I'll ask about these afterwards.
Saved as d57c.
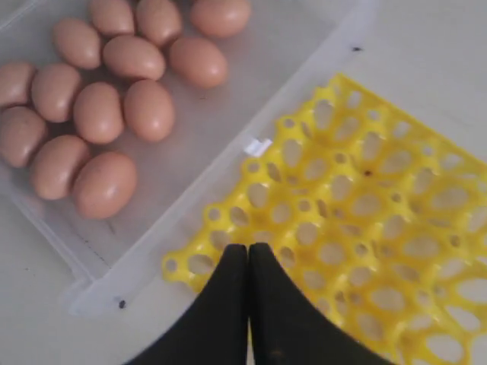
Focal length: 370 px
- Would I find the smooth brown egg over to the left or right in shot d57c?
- left
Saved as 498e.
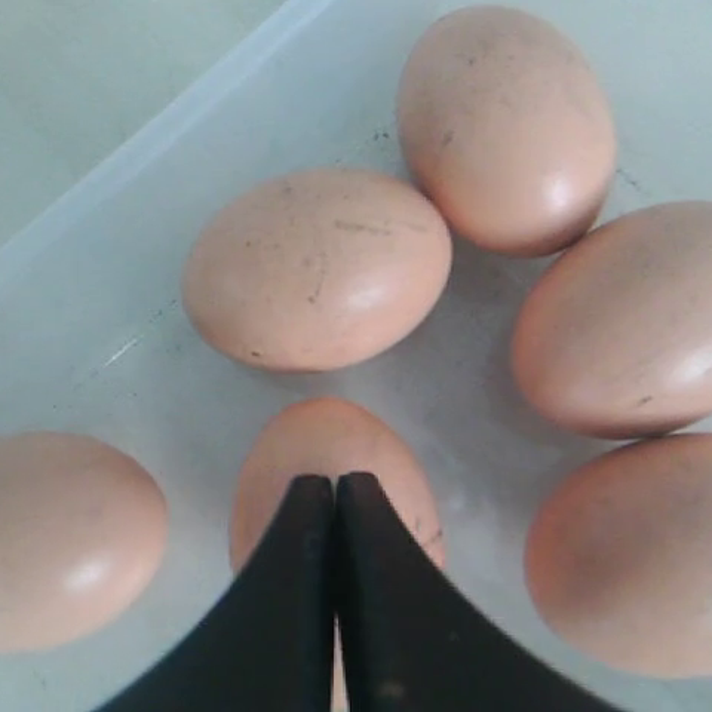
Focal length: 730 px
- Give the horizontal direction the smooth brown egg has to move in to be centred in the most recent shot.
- left
